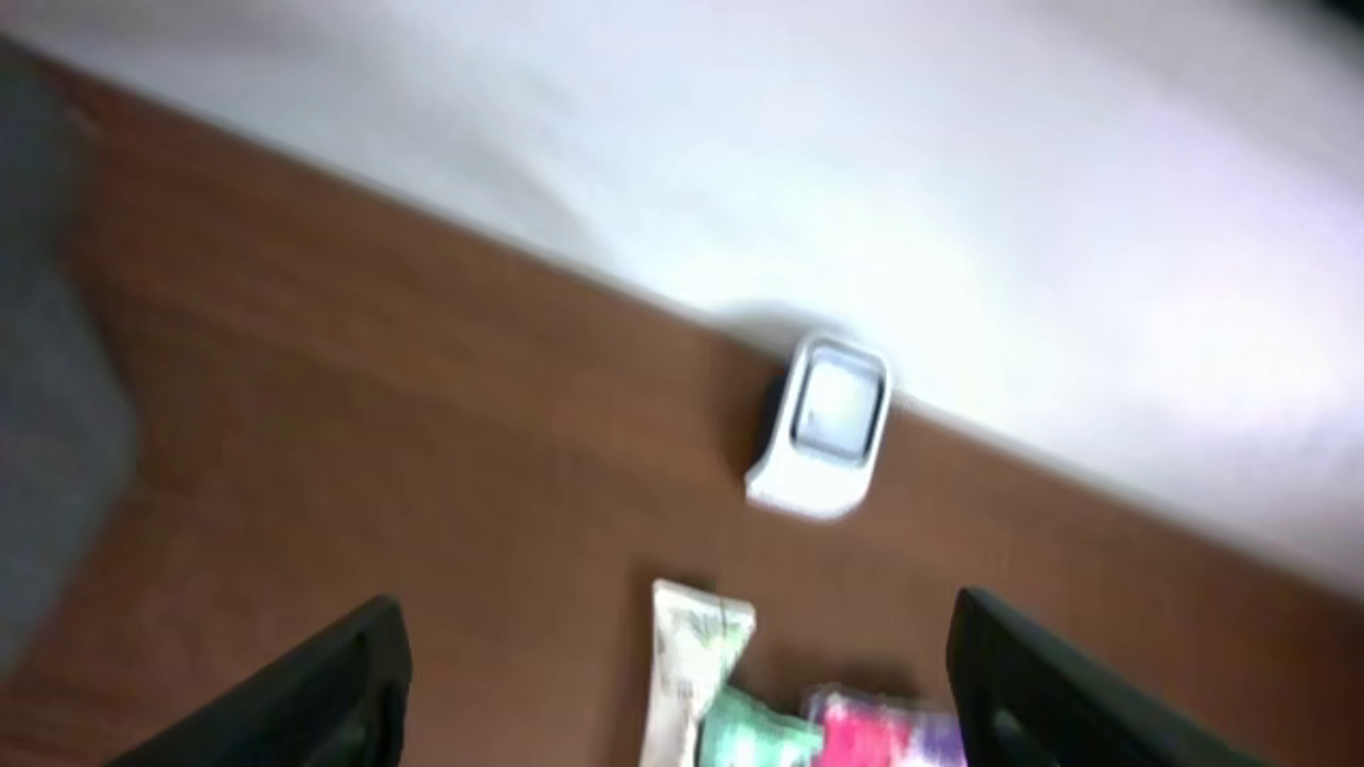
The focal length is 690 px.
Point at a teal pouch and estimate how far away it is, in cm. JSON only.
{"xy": [751, 736], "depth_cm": 47.0}
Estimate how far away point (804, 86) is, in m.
0.394
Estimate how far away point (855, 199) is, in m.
0.458
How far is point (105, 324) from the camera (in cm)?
45.4
